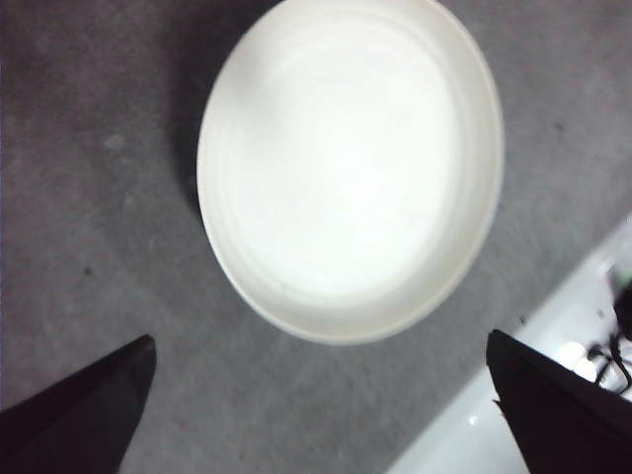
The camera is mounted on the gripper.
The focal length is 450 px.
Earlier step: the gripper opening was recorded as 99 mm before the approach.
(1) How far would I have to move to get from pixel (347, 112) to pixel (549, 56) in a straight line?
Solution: The estimated distance from pixel (549, 56) to pixel (347, 112) is 185 mm.
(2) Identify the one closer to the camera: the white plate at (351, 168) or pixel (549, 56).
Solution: When the white plate at (351, 168) and pixel (549, 56) are compared by distance to the camera, the closer is the white plate at (351, 168).
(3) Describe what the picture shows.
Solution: A plain white oval dish sits empty on a dark, mottled surface, with dark gripper fingers at the lower corners and a pale edge at the lower right.
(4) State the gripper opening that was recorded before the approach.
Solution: The recorded gripper opening was 99 mm.
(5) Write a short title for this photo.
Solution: Empty dish on a dark surface
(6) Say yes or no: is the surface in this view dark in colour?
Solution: Yes, it is dark.
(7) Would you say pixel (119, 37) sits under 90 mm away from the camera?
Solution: no
